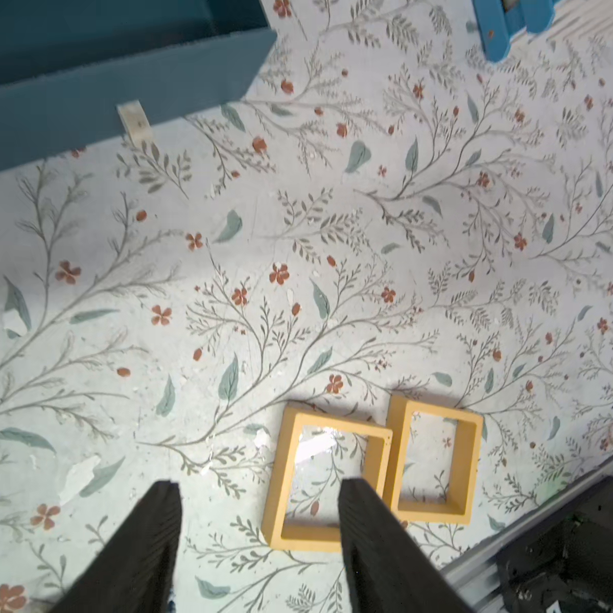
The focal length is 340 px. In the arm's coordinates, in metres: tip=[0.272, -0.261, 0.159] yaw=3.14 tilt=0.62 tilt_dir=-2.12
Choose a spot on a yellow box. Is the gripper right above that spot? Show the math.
Yellow box: at (453, 512)
Going straight down, the gripper lands at: (193, 391)
Error right in the picture: about 0.226 m
Error up in the picture: about -0.114 m
Picture right, in the arm's axes = (cos(yaw), sin(yaw)) = (cos(3.14), sin(3.14)) = (-1.000, 0.002)
Picture up, in the arm's axes = (-sin(yaw), cos(yaw)) = (-0.002, -1.000)
Move = error right * picture right + error up * picture up = 0.226 * (-1.000, 0.002) + (-0.114) * (-0.002, -1.000) = (-0.226, 0.114) m
New position = tip + move = (0.272, -0.261) + (-0.226, 0.114) = (0.046, -0.147) m
Distance to move = sqrt((-0.226)^2 + 0.114^2) = 0.253 m
Lined up (within 0.02 m)? 0.253 >= 0.02, so no
